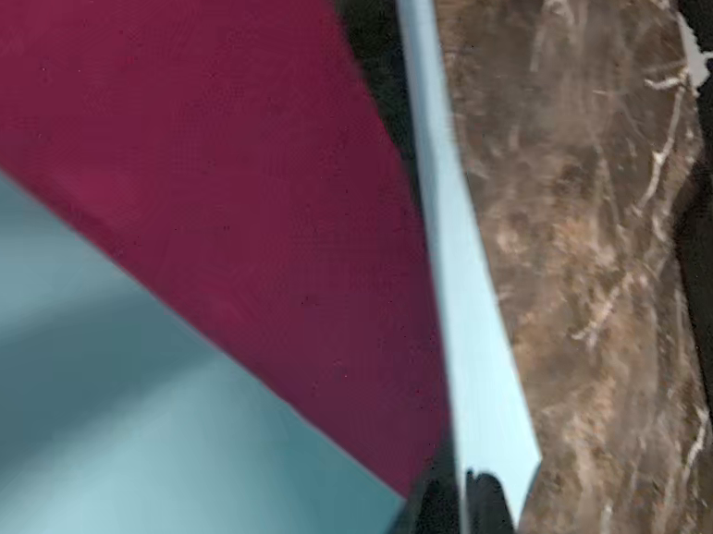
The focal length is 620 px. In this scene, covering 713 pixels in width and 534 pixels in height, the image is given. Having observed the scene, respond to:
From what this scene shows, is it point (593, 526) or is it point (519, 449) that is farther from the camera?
point (593, 526)

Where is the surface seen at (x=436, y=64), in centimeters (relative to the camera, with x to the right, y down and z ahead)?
(2.6, -6.2, 19.4)

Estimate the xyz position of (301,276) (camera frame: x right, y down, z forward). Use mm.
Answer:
(-12, 1, 153)

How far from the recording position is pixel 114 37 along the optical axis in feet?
0.391

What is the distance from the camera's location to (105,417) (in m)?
0.121

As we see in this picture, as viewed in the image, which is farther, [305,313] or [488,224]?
[488,224]

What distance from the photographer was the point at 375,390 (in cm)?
17.1

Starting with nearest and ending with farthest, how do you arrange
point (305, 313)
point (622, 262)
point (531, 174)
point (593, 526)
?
point (305, 313)
point (531, 174)
point (593, 526)
point (622, 262)

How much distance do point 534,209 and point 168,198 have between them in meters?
0.157

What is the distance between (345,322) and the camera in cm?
16.3

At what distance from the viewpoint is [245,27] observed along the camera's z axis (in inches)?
5.50

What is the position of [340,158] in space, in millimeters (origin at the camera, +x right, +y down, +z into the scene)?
(-3, -27, 162)

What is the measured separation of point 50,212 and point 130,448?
0.136 feet

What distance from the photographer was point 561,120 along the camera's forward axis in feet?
0.862

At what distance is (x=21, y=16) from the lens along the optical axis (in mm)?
108

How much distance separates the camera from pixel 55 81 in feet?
0.369

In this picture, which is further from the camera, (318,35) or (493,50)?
(493,50)

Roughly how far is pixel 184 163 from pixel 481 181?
4.51 inches

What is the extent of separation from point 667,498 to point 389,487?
0.245 m

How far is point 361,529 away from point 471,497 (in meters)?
0.083

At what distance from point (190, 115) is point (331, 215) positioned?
43mm

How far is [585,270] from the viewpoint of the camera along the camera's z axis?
27.6cm

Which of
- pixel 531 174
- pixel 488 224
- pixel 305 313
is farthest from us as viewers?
pixel 531 174
